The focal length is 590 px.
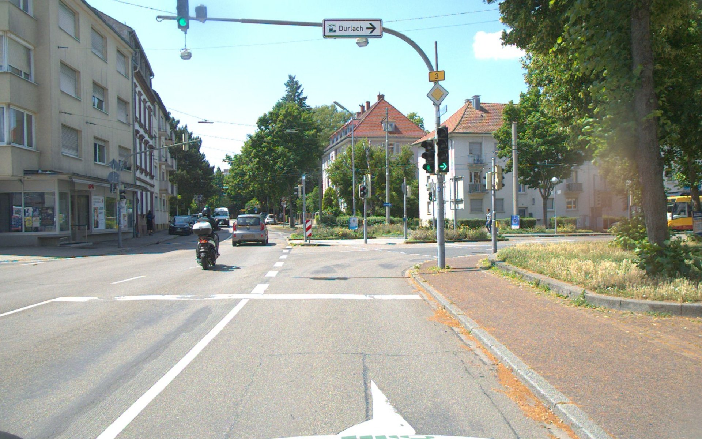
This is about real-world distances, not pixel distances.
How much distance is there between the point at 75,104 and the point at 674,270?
2956cm

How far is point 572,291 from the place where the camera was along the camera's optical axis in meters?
9.50

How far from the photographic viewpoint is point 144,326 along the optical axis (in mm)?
8067

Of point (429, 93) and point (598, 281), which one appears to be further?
point (429, 93)

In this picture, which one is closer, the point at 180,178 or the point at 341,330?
the point at 341,330

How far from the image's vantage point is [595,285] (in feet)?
31.0

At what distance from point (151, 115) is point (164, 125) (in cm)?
1212

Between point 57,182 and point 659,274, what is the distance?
26032 mm

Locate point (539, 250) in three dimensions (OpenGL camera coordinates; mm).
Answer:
(4929, -896, -15927)

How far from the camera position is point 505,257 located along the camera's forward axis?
14.6 meters

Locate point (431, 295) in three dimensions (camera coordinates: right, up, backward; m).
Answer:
(1.39, -1.40, -10.89)

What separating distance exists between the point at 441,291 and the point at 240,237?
59.2 ft

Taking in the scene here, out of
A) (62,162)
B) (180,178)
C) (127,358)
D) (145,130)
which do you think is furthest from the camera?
(180,178)

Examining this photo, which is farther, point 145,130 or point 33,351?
point 145,130

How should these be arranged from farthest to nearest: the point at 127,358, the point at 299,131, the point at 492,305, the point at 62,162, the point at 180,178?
the point at 180,178 → the point at 299,131 → the point at 62,162 → the point at 492,305 → the point at 127,358

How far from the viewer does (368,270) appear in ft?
50.1

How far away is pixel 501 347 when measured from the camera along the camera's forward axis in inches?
254

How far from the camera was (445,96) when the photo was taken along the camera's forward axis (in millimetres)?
14904

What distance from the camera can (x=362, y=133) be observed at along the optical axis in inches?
3087

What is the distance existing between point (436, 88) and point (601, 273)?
636cm

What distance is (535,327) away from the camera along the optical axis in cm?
737

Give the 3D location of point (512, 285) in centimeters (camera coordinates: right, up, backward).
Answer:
(295, -125, -1119)

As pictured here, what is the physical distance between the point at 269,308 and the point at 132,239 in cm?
3173
